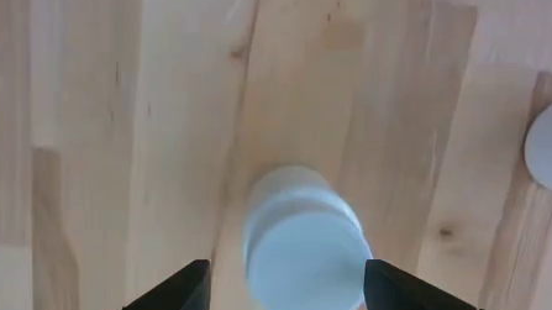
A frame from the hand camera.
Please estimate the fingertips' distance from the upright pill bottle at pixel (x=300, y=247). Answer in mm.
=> 12 mm
